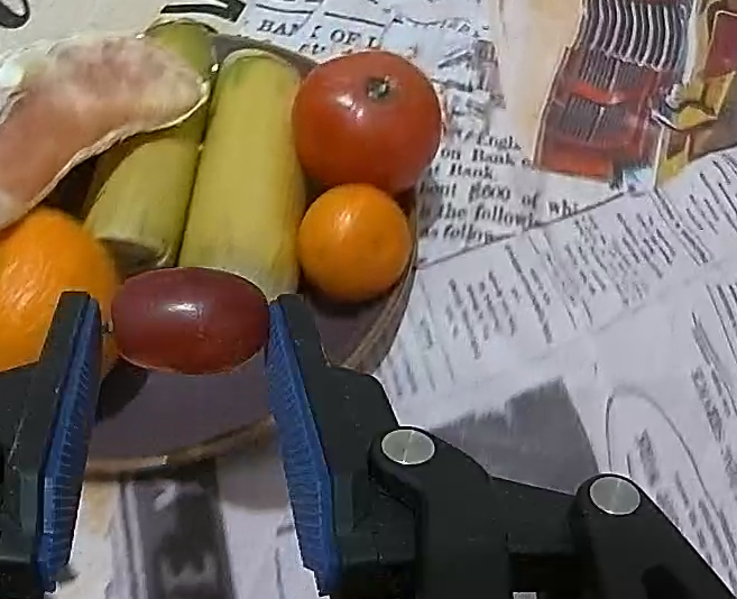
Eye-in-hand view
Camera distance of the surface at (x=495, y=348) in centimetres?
Depth: 22.6 cm.
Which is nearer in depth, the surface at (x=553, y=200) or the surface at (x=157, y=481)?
The surface at (x=157, y=481) is closer.
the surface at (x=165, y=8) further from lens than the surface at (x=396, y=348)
Yes.
